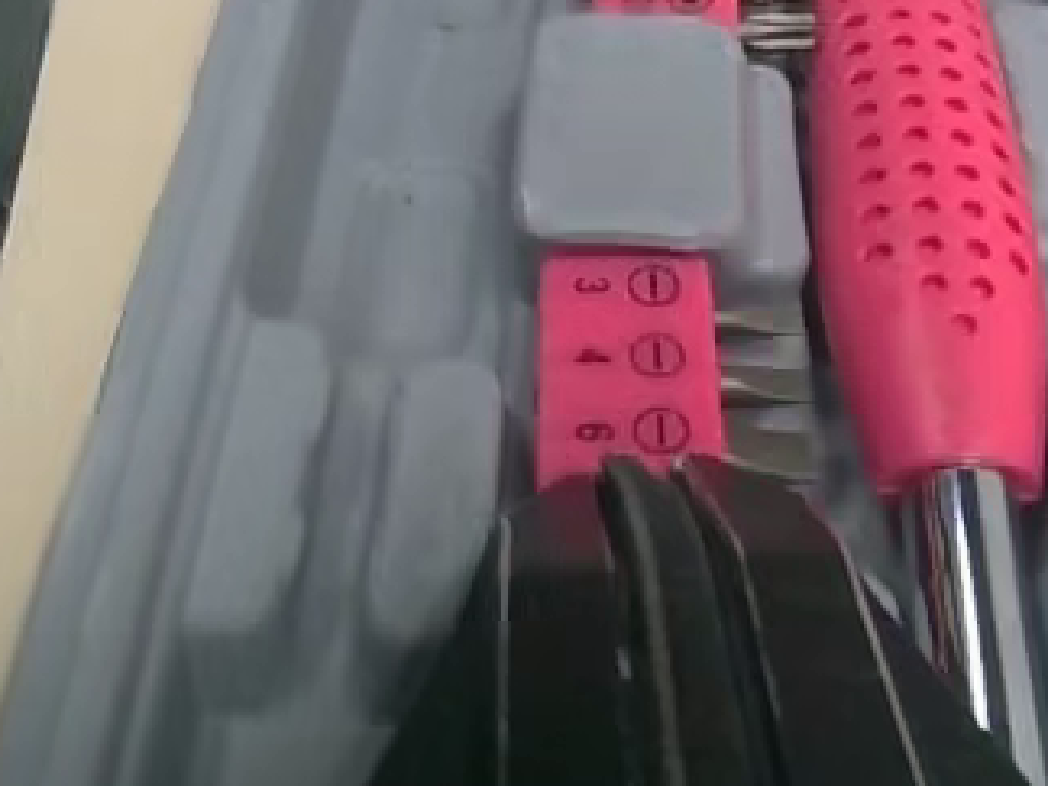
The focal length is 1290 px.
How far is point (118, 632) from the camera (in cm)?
10.1
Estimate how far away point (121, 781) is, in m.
0.097
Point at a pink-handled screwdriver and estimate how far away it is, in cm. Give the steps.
Location: (923, 215)
Opposite edges: (823, 298), (1040, 265)
Apparent span = sqrt((1040 - 823)^2 + (298 - 265)^2) = 219 px
Real span: about 2.1 cm
Depth = focal length * real span / apparent span = 1290 * 2.1 / 219 = 12.4 cm
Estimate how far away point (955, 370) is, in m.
0.111
